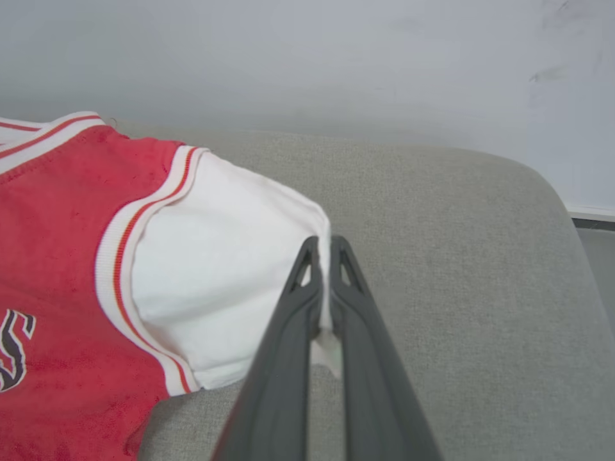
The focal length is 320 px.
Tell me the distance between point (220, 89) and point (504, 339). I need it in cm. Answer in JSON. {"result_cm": 49.8}
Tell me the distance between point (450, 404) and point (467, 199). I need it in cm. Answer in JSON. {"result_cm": 19.9}
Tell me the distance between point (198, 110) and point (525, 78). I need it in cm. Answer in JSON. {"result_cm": 50.4}
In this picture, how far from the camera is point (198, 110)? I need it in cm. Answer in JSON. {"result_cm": 53.3}
